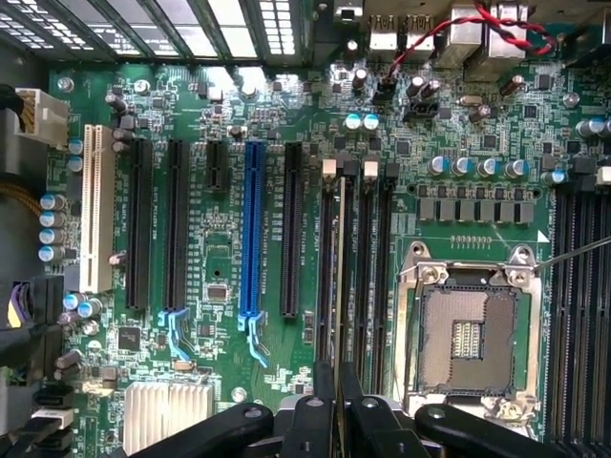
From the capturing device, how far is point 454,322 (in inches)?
7.83

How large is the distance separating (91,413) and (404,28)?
0.867 ft

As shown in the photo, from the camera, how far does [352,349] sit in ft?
0.655

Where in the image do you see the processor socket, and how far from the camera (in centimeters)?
(468, 335), 19.9 centimeters

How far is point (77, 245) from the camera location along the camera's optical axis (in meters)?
0.204

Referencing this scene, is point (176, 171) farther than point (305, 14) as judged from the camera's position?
Yes

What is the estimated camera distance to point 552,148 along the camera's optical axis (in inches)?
7.81

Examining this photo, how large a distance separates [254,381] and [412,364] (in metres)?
0.086

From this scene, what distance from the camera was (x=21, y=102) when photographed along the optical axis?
0.535 ft

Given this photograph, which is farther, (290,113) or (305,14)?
(290,113)

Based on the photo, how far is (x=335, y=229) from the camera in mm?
200

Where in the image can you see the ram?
(341, 277)

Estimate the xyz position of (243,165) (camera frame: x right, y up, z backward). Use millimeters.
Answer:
(-33, 36, -202)

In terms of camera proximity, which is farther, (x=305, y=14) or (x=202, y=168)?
(x=202, y=168)

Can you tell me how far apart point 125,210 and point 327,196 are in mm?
110

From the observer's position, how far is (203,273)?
20.3cm

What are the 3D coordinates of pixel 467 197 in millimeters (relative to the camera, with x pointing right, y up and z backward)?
(87, 19, -199)

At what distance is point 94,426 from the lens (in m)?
0.205

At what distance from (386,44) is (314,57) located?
38 millimetres
